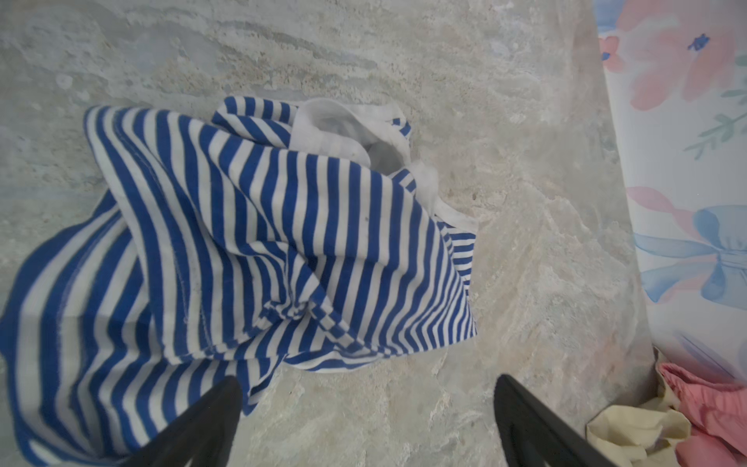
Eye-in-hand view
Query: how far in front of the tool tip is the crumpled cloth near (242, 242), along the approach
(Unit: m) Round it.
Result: 0.04
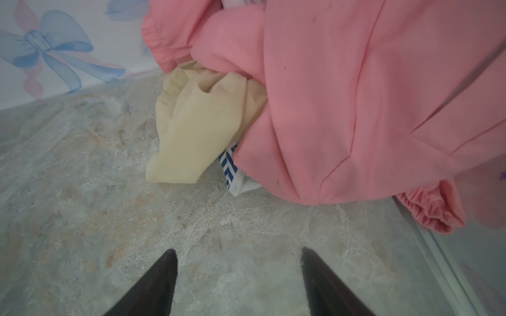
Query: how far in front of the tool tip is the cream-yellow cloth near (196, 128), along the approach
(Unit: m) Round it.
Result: 0.11
